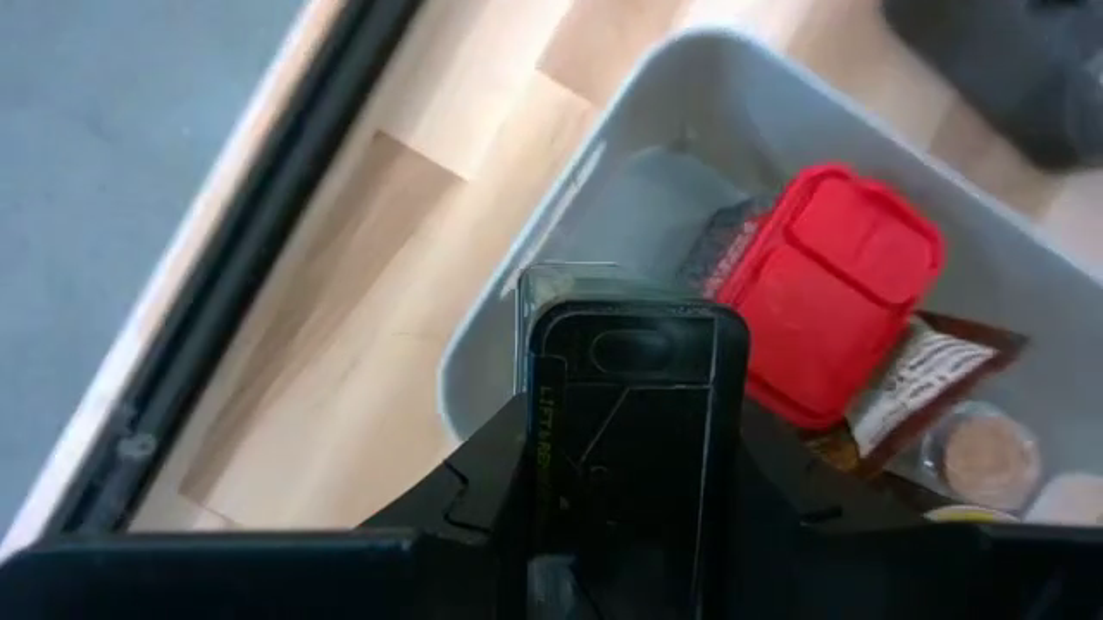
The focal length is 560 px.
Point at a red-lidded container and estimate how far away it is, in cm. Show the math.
Position in the image: (833, 276)
Endpoints: (748, 247), (895, 340)
Size in the image = sqrt((895 - 748)^2 + (340 - 247)^2) = 174 px
Actual size ≈ 4.6 cm
Distance = focal length * actual size / size in the image = 560 * 4.6 / 174 = 14.8 cm
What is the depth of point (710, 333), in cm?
7.2
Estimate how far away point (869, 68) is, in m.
0.231
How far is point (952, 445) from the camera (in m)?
0.175
